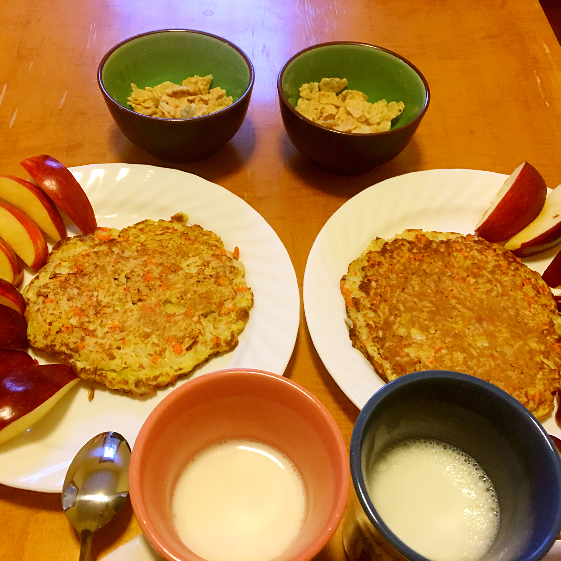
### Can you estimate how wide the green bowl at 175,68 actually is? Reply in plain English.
Width-wise, the green bowl at 175,68 comes in at 13.2 cm.

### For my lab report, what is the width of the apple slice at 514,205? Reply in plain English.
The estimated width of the apple slice at 514,205 is 3.6 cm.

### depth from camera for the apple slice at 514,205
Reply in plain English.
The camera sees the apple slice at 514,205 at a depth of 49.3 cm.

